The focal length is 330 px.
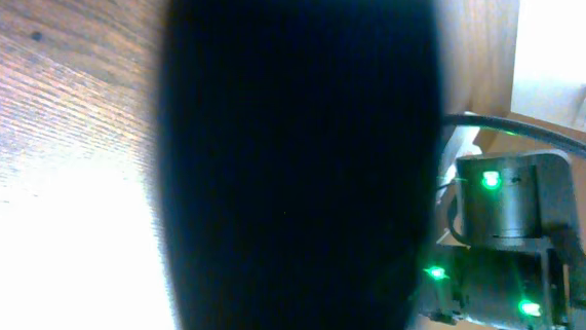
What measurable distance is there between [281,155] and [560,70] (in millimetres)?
702

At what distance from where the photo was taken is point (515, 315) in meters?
0.20

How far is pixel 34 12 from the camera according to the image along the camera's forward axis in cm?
12.4

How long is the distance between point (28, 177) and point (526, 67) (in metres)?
0.84

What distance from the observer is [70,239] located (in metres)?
0.17

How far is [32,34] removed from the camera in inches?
4.96

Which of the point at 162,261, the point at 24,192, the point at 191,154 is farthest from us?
the point at 162,261

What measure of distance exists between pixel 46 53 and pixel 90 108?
2.6 cm

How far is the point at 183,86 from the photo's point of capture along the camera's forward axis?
17.4cm

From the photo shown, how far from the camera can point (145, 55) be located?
6.16 inches

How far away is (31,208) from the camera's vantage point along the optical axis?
0.15 meters

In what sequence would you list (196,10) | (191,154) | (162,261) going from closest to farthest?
1. (196,10)
2. (191,154)
3. (162,261)

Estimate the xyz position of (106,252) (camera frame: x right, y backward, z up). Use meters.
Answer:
(-0.101, -0.182, -0.047)

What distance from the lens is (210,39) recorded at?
0.572ft

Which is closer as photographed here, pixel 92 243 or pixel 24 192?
pixel 24 192

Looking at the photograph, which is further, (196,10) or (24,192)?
(196,10)

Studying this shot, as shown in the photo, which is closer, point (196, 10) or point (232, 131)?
point (196, 10)

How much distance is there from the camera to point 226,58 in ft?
0.60

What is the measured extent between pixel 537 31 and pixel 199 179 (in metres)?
0.67

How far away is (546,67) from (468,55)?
322mm

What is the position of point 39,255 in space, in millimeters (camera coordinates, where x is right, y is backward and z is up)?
(-119, -158, -42)

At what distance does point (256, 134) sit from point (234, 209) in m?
0.05

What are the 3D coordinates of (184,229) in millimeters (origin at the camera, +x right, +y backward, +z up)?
(-67, -207, -40)
